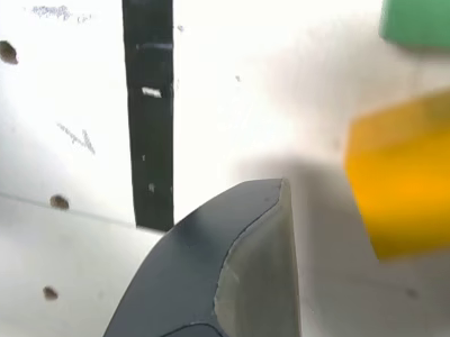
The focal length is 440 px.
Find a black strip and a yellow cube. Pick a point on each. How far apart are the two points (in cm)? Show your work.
Black strip: pixel (145, 48), depth ≈ 16.8 cm
Yellow cube: pixel (415, 166), depth ≈ 13.1 cm
Difference in the image plane ≈ 10.6 cm
Depth difference = 16.8 − 13.1 = 3.7 cm
Distance = √(difference in the image plane² + depth difference²) = √(10.6² + 3.7²) = 11.2 cm
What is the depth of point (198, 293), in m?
0.081
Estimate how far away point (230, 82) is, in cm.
16.9
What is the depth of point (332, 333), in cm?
22.8
